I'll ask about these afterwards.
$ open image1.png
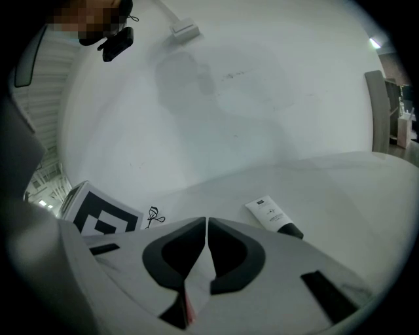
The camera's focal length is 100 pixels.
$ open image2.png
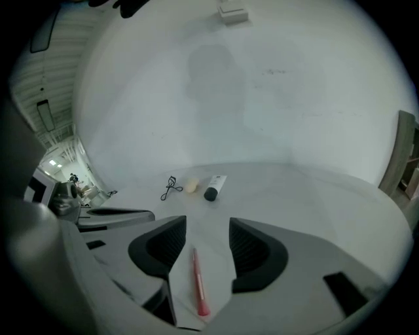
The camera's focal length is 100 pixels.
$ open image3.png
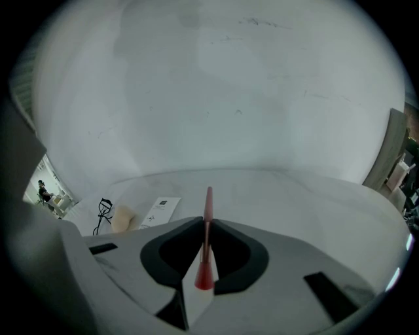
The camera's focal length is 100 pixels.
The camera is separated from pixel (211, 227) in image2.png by 191 mm.
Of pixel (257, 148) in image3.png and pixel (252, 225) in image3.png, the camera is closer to pixel (252, 225) in image3.png.
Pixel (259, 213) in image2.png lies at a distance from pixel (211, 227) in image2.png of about 105 mm.
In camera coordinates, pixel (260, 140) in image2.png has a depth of 326 mm.
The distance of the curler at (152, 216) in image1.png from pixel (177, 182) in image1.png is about 165 mm.
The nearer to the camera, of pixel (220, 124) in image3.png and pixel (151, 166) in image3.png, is pixel (220, 124) in image3.png.
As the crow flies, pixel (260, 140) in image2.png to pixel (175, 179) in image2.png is 363 mm.
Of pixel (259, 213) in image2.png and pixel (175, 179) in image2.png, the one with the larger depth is pixel (175, 179) in image2.png.
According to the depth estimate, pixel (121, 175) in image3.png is 295 mm from the camera.
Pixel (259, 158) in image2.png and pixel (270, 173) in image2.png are 88 mm apart.
